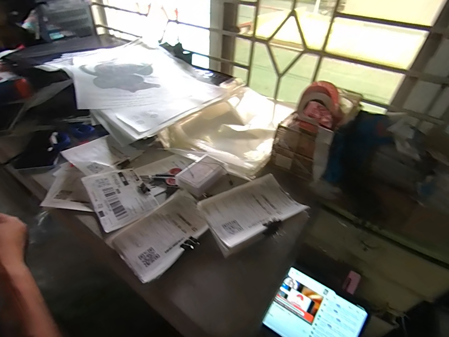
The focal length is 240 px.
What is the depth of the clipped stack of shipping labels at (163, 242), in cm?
40.6
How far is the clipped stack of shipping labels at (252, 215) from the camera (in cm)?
38.9
